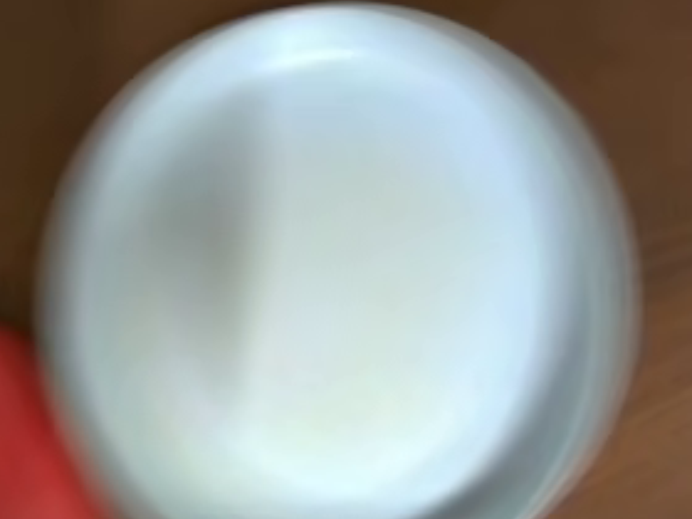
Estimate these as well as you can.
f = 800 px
dist the surface at (628, 376) to the surface at (441, 203)? Report lengths in inches.
=> 2.9 inches
i need the depth for the surface at (191, 512)
Report lengths in inches.
=> 10.9 inches
Report the depth value at the surface at (285, 194). Report lengths in inches.
=> 10.8 inches
